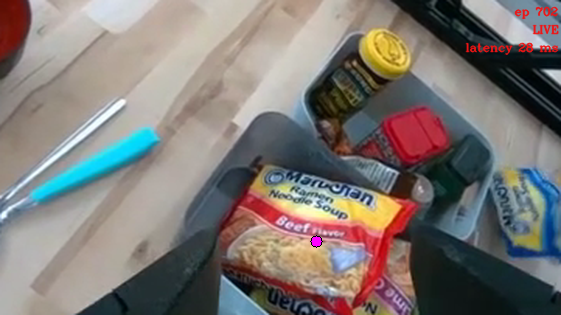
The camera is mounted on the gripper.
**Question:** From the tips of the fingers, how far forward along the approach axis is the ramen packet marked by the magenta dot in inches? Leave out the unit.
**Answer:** 9.2

